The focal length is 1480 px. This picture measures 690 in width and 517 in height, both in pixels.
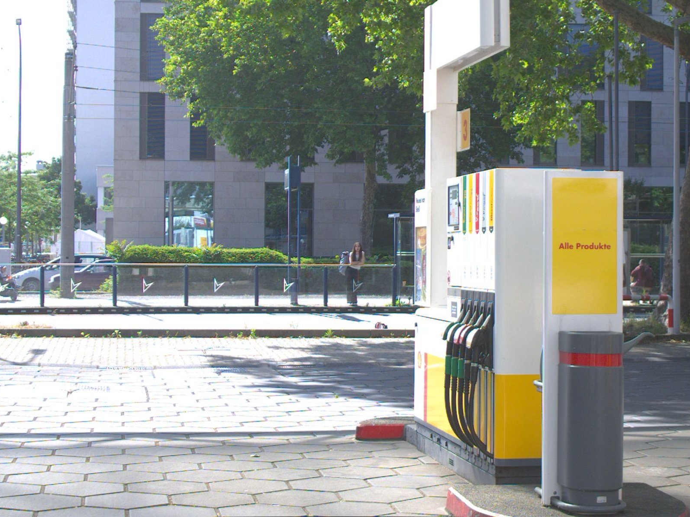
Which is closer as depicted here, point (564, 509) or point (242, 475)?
point (564, 509)

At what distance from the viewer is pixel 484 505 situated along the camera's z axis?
7.94 metres

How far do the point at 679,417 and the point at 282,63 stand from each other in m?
45.0

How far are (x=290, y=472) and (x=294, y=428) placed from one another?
2.65m

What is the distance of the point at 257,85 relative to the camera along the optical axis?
2386 inches

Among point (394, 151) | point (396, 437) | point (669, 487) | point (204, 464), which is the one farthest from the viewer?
point (394, 151)

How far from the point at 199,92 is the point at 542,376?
5280 centimetres

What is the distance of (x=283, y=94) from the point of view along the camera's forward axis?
59290 mm

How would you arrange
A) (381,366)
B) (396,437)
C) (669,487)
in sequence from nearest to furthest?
(669,487)
(396,437)
(381,366)

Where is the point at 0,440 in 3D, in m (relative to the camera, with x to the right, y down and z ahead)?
(-2.67, 1.40, 11.41)

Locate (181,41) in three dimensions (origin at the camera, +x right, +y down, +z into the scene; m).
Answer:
(-6.63, -8.76, 59.77)

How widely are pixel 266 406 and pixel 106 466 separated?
4.19 metres

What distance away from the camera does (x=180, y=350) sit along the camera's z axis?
70.7 ft

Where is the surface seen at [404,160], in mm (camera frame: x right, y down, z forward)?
(2457, -3973, 60644)

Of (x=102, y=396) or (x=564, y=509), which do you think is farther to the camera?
(x=102, y=396)

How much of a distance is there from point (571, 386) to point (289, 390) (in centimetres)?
879

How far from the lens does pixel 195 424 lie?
1266 centimetres

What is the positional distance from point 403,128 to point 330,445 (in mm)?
49806

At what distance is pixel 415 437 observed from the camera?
1145 cm

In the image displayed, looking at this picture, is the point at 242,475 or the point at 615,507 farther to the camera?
the point at 242,475

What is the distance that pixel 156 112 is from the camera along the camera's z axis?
73.6 meters

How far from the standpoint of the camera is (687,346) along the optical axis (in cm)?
2286

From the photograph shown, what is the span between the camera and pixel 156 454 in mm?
10758
